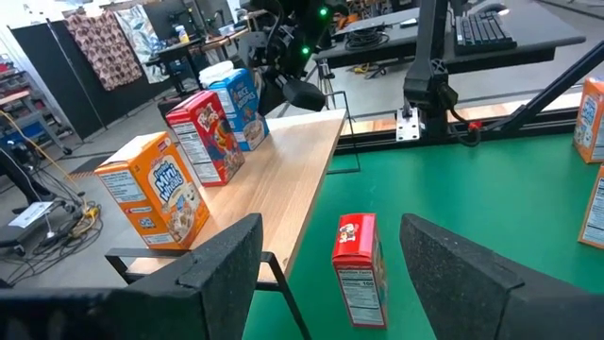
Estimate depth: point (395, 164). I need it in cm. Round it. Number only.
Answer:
64
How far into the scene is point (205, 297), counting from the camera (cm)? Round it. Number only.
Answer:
6
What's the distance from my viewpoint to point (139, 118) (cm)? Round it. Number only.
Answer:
497
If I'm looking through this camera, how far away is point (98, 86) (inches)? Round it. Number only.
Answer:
189
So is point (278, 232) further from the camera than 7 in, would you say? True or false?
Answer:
true
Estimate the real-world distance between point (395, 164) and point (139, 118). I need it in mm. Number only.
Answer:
5279
